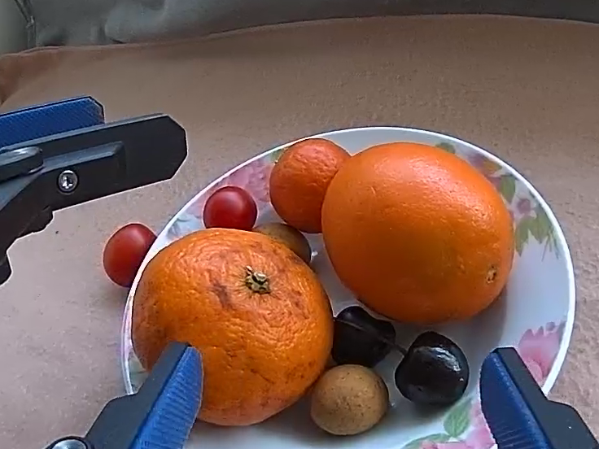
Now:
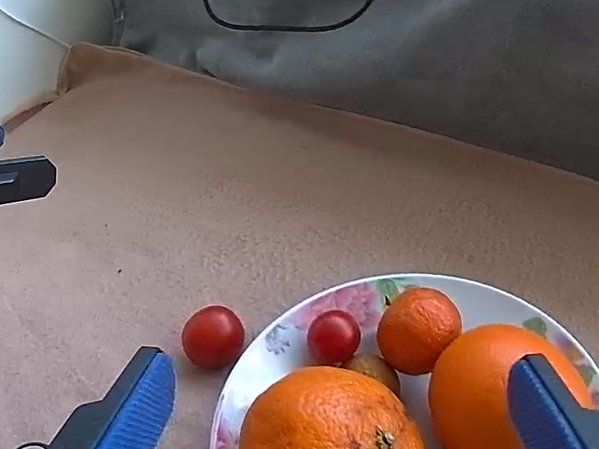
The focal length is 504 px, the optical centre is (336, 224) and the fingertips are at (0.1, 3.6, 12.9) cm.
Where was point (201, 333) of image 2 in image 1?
[118, 254]
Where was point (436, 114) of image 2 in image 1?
out of view
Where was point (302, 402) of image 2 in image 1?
[166, 259]
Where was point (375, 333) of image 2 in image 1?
[270, 200]
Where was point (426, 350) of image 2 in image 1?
[312, 196]
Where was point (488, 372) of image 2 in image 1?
[377, 191]
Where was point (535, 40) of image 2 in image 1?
out of view
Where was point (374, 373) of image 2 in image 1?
[271, 235]
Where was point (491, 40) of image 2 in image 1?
out of view
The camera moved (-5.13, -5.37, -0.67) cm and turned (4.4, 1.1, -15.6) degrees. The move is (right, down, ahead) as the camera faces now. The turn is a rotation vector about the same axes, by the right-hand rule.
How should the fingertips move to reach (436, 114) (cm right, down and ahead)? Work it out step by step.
Same point in image 1: out of view, so can't triangulate
Estimated depth ≈ 35.1 cm
Right of the camera ≈ 7.2 cm
Down from the camera ≈ -7.9 cm
Offset = (right, down, depth) - fingertips = (7.2, -7.9, 35.1) - (0.1, 3.6, 12.9) = (7.1, -11.5, 22.2) cm
Between the fingers? no
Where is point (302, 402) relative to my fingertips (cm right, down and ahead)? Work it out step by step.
Same point in image 1: (166, 259)
Lens distortion: small
Corrected for the turn = (166, 259) rotated by (-4.4, -1.1, 15.6) degrees = (146, 249)
Disparity in x = 146 - 302 = -156 px
Pixels from centre = 146 - 336 = -190 px
Depth = (focal length * move right - pixels from centre * move ahead) / disparity = (504 * (-5.13) - (-190) * (-0.67)) / (-156) = (-2585.52 - 127.3) / (-156) = -2712.82 / (-156) = 17.4 cm
Right of the camera ≈ -1.2 cm
Down from the camera ≈ 6.4 cm
Offset = (right, down, depth) - fingertips = (-1.2, 6.4, 17.4) - (0.1, 3.6, 12.9) = (-1.3, 2.8, 4.5) cm
Between the fingers? no
